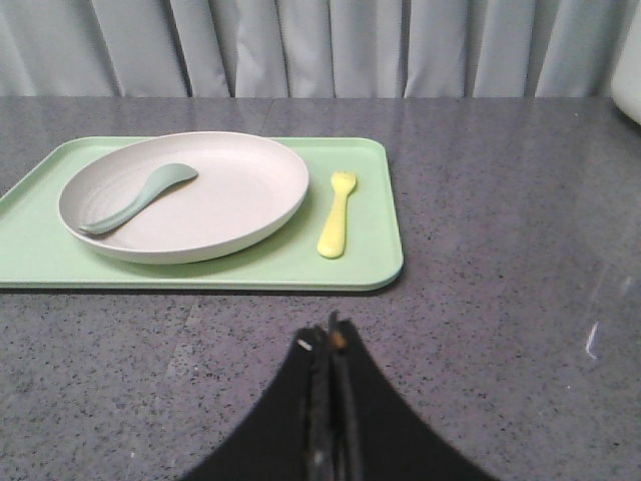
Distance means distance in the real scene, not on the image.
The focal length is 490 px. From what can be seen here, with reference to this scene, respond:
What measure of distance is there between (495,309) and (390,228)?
0.116m

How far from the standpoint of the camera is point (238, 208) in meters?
0.475

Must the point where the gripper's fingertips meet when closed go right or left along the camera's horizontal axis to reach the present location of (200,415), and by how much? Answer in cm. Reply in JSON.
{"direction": "left", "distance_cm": 7.1}

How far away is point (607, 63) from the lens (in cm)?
69.6

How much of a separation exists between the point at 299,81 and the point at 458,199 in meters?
0.353

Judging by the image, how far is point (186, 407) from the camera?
0.295m

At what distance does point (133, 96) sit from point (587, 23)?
0.651m

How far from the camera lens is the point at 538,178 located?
0.519 meters

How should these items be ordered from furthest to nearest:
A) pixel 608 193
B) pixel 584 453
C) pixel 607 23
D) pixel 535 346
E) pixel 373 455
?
pixel 607 23
pixel 608 193
pixel 535 346
pixel 584 453
pixel 373 455

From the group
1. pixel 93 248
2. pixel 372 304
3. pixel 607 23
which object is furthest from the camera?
pixel 607 23

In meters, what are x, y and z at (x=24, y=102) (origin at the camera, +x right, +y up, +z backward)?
(-0.438, 0.189, -0.745)

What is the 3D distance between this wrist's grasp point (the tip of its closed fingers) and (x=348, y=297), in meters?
0.257

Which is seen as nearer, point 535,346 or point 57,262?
point 535,346

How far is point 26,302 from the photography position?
1.229 feet

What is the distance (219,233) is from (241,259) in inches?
1.76

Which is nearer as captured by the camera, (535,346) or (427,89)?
(535,346)

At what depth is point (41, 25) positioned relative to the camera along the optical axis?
705mm

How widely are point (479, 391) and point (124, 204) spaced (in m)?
0.362

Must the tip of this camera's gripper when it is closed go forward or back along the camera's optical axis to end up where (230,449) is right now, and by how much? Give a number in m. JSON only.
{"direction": "back", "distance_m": 0.048}

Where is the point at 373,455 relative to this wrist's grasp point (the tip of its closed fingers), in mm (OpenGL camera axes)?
(4, 2, 51)

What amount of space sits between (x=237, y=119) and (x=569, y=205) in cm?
42.4

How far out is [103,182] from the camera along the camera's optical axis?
1.630 ft

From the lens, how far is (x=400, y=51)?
0.697 m

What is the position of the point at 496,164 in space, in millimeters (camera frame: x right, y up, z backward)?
(198, 71, -547)

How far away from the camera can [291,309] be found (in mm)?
362

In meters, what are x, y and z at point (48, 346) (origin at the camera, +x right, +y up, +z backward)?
(-0.182, -0.079, -0.337)

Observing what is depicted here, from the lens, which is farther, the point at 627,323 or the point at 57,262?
the point at 57,262
